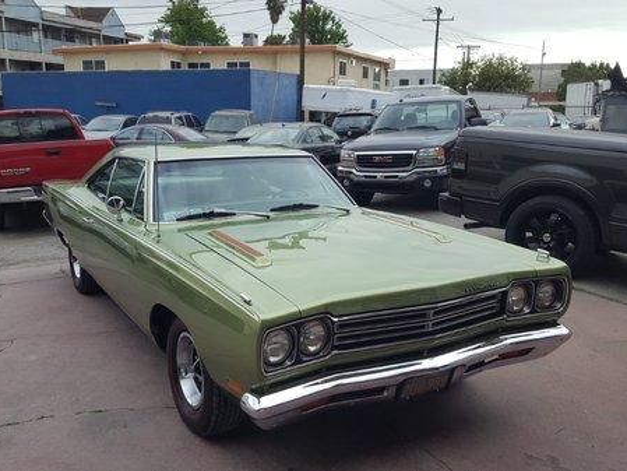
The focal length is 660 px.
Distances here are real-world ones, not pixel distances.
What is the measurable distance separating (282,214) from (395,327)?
5.10 feet

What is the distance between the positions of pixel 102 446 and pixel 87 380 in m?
0.95

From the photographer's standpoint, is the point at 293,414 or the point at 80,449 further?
the point at 80,449

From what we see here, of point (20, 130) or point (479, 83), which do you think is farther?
point (479, 83)

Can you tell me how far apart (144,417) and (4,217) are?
25.0 ft

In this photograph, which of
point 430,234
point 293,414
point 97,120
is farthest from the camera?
point 97,120

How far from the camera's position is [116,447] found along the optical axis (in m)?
3.53

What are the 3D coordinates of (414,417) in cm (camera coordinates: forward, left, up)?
(391, -58, -106)

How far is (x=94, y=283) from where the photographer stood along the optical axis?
6.29 m

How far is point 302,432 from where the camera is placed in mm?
3691

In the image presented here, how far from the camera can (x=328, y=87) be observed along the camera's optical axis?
3174 cm

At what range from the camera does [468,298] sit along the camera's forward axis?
3335 millimetres

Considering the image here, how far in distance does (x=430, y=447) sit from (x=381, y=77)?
154 ft

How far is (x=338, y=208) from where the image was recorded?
4766 millimetres

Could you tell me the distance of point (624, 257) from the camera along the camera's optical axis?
8.11m

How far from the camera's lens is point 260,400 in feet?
9.40

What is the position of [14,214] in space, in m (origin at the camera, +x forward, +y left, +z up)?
(11.40, 5.25, 0.37)

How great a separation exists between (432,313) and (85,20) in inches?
2596

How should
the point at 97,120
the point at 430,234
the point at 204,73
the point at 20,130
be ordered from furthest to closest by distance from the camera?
the point at 204,73 > the point at 97,120 > the point at 20,130 > the point at 430,234

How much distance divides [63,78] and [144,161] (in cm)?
2916

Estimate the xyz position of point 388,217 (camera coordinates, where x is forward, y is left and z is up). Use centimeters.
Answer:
(474, -53, 13)

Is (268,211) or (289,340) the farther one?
(268,211)

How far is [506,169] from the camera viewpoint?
728cm
